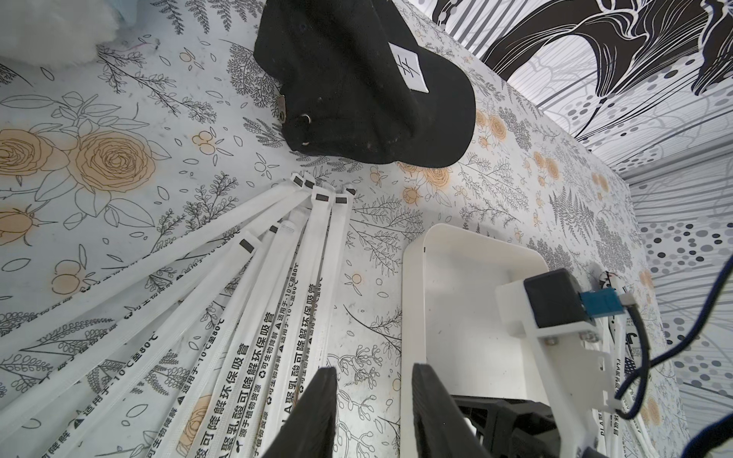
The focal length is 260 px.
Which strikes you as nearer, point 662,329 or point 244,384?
point 244,384

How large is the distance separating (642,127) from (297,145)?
73.2 centimetres

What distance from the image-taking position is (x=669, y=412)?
0.45 m

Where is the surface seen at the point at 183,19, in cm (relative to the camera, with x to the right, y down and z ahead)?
(-14.3, -15.2, 19.7)

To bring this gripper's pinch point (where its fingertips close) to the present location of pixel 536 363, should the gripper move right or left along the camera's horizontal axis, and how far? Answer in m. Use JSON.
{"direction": "right", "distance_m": 0.099}

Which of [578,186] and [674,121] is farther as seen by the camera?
[674,121]

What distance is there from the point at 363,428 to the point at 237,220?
16.9 centimetres

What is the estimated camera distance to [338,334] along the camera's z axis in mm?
199

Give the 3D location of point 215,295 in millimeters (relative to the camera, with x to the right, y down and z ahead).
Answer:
(-100, 39, 166)

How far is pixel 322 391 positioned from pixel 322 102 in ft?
0.63

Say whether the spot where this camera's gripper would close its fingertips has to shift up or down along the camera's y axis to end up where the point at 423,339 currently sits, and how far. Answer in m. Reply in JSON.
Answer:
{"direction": "down", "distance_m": 0.026}

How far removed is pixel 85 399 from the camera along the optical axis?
129mm

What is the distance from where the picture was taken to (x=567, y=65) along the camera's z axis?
1.472ft

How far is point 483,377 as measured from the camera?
0.25 m

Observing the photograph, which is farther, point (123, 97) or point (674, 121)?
point (674, 121)

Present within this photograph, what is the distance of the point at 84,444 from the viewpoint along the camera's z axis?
12.5 cm

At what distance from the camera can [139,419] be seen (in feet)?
0.45

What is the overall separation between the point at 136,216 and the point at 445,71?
0.33 meters

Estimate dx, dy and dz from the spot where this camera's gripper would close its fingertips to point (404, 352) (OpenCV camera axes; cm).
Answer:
(2.9, 4.4, 11.8)

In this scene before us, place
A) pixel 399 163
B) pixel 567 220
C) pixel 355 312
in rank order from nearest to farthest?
pixel 355 312 → pixel 399 163 → pixel 567 220

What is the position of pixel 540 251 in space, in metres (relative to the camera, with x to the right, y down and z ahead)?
(0.245, 0.028, 0.370)

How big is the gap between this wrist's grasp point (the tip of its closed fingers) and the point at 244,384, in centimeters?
11.1

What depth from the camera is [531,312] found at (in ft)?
0.54

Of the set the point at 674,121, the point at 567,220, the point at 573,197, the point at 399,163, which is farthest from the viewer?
the point at 674,121

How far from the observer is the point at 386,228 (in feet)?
0.81

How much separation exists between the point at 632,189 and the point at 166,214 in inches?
37.34

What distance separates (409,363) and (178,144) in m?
0.23
